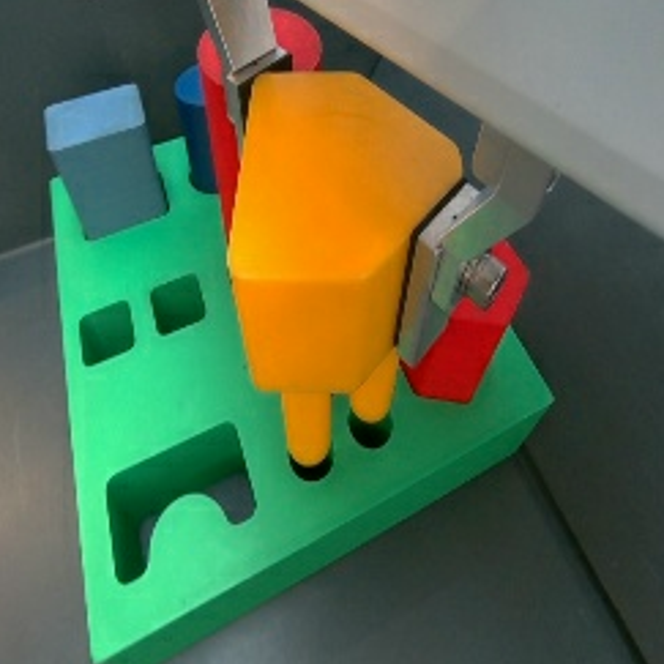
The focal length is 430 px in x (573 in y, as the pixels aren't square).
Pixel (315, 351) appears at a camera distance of 4.6 in.
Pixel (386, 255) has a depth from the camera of 4.1 in.
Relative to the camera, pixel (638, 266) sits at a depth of 9.1 in.
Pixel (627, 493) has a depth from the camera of 8.7 in.
